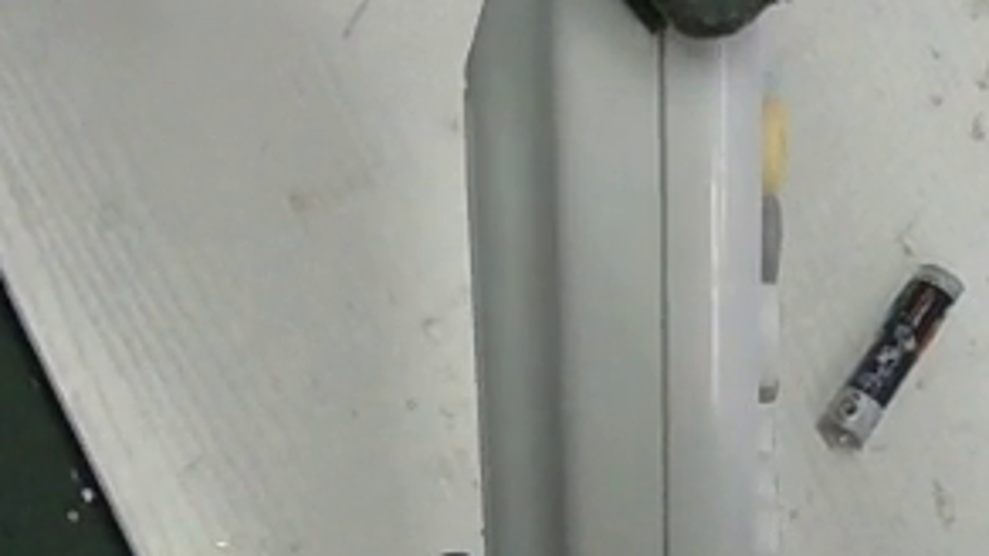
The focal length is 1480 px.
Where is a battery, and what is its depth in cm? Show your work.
Location: (929, 293)
Edge pixels: (838, 442), (943, 272)
Size in the image = sqrt((943 - 838)^2 + (442 - 272)^2) = 200 px
Physical size: about 4.3 cm
Distance = focal length * physical size / size in the image = 1480 * 4.3 / 200 = 31.8 cm
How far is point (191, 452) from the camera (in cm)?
29.5
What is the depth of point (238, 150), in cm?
30.0
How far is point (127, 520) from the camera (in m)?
0.292
